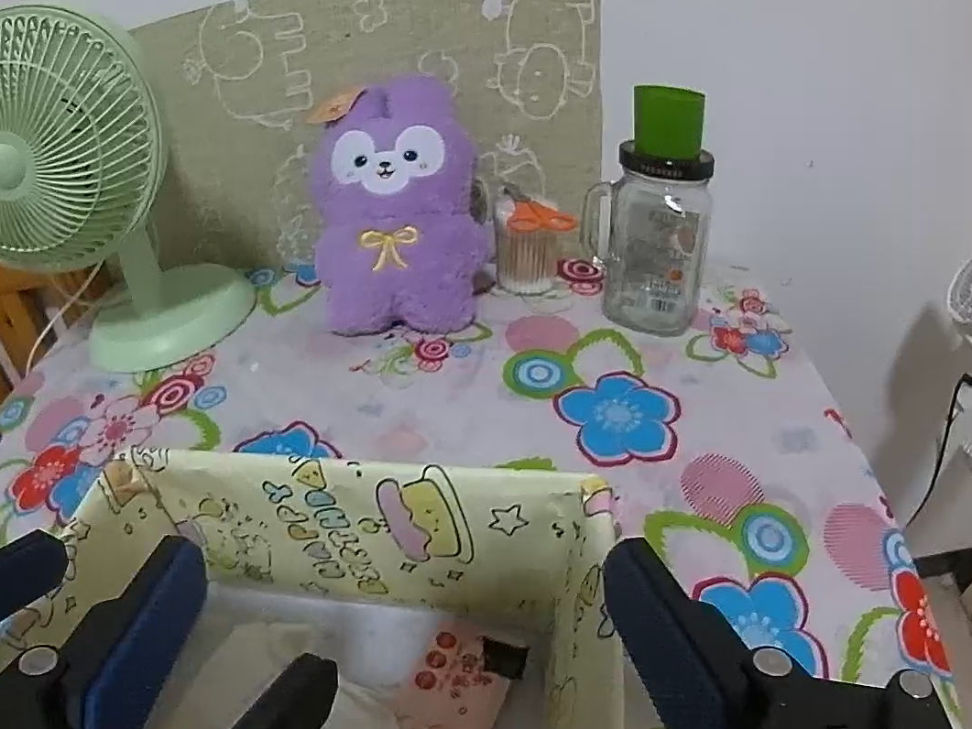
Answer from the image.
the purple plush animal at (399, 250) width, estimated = 4.7 inches
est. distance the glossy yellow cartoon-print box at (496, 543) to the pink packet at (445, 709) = 2.8 inches
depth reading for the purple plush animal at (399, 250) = 16.3 inches
